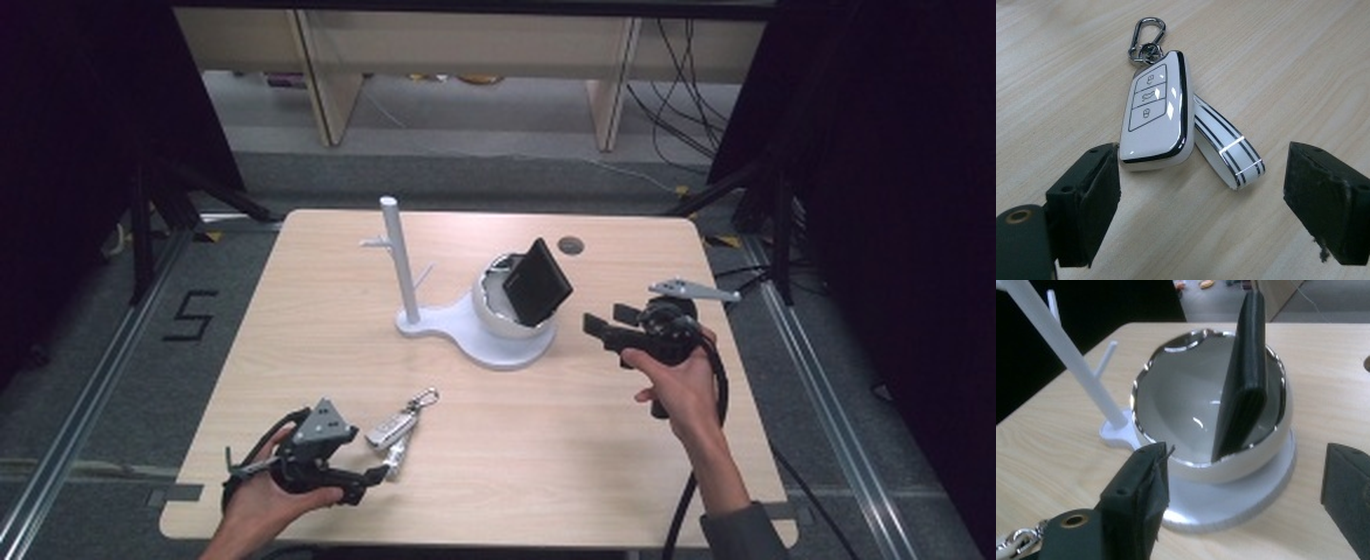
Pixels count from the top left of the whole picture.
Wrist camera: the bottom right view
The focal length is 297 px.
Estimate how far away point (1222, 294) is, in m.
2.300
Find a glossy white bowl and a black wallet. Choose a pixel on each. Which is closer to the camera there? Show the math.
Glossy white bowl: at (1230, 467), depth ≈ 21.7 cm
Black wallet: at (1244, 375), depth ≈ 16.8 cm
Compare the depths: 16.8 < 21.7
Closer to the camera: black wallet
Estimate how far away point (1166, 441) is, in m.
0.261
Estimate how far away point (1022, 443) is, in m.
0.447
